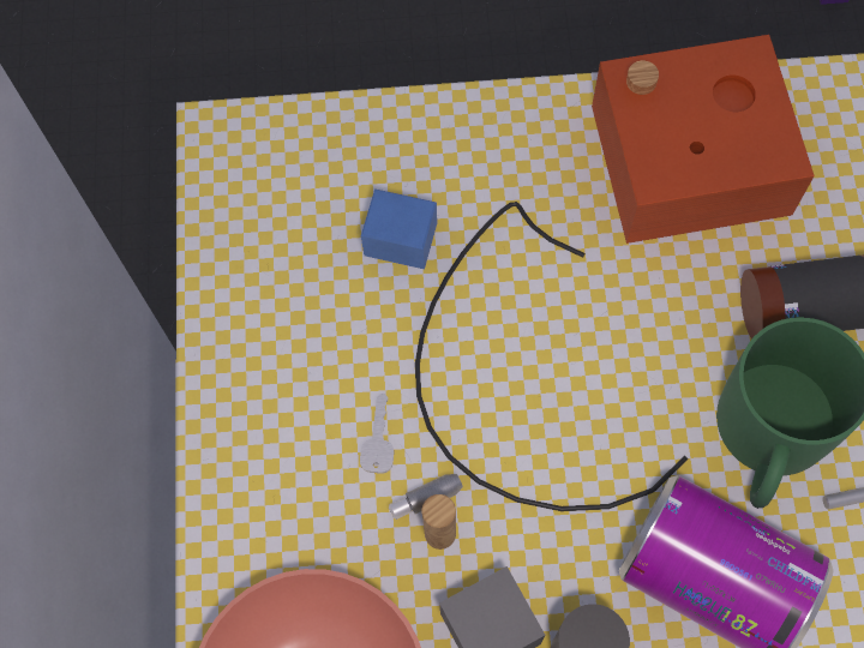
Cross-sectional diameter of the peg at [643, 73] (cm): 2 cm
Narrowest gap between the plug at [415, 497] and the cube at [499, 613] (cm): 6 cm
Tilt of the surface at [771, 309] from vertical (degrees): 61 degrees
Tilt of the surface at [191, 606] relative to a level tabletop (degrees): 0 degrees
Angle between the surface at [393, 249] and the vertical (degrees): 1 degree
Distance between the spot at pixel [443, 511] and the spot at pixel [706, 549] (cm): 16 cm
